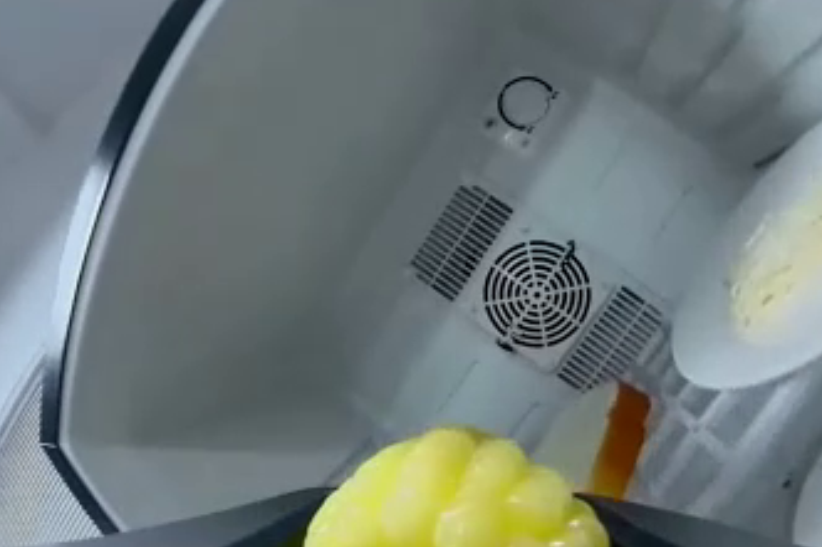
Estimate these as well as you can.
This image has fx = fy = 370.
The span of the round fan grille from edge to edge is 8 centimetres.
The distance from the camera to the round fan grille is 26 centimetres.
